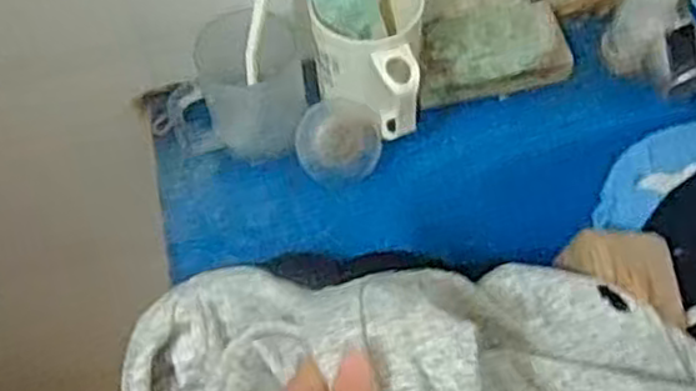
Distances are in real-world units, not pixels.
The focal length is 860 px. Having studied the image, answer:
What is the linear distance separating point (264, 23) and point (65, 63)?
0.164m

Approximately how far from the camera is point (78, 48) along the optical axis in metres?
0.650

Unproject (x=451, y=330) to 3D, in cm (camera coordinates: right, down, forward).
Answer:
(5.5, 7.2, 45.6)

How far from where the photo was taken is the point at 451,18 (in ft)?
2.231

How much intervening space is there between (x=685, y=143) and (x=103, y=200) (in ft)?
1.553

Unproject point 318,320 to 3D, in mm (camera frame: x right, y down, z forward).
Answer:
(-16, 67, 463)

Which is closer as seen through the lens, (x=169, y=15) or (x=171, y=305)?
(x=171, y=305)

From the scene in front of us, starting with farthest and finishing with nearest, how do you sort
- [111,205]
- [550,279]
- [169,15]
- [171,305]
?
[111,205] → [169,15] → [550,279] → [171,305]

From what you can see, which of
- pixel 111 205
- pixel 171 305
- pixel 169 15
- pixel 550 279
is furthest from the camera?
pixel 111 205

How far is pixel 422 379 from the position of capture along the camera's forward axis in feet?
1.448

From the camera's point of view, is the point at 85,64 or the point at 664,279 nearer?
the point at 664,279

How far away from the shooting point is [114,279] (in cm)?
74.1

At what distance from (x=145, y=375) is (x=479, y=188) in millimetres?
291

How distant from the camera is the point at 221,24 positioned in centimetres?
59.1

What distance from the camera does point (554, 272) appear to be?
57.4 centimetres

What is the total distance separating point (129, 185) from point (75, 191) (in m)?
0.043

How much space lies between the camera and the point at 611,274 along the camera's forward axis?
594 millimetres

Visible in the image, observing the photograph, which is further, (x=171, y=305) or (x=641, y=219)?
(x=641, y=219)

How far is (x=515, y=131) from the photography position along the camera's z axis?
26.85 inches

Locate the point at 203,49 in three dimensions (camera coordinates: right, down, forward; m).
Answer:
(-0.100, -0.101, 0.592)

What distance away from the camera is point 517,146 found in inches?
26.86

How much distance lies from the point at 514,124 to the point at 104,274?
36.6 centimetres

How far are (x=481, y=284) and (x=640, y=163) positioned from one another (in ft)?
0.660
